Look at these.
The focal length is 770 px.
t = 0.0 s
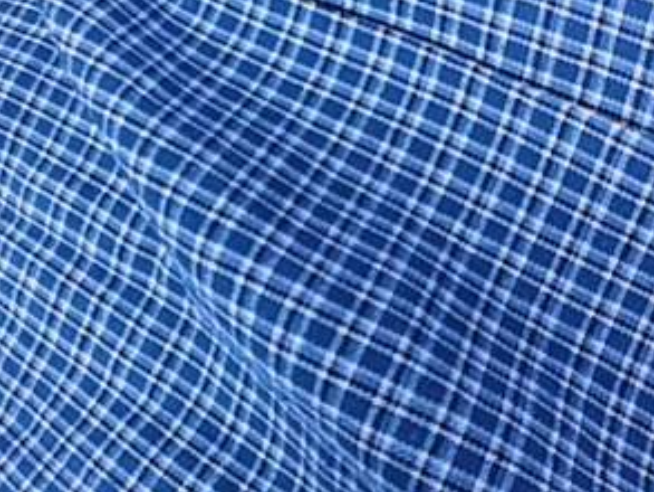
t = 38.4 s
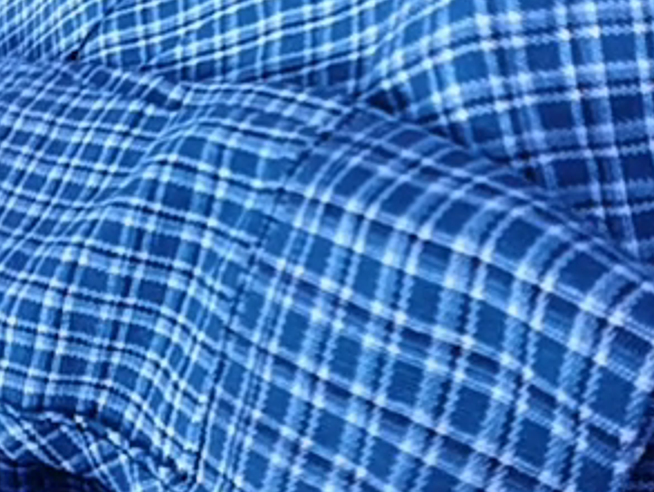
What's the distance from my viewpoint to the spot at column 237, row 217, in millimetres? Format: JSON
{"result_mm": 96}
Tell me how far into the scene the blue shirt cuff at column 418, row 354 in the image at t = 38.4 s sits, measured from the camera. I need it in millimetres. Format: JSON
{"result_mm": 76}
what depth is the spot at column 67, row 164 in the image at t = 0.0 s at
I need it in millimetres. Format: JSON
{"result_mm": 156}
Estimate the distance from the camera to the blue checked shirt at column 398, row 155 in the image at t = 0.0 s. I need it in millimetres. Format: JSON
{"result_mm": 136}
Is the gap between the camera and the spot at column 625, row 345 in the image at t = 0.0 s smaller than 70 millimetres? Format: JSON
{"result": false}
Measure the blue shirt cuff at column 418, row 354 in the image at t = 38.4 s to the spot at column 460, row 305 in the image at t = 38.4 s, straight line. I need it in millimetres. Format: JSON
{"result_mm": 7}
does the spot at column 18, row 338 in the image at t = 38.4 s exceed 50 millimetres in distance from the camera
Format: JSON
{"result": true}
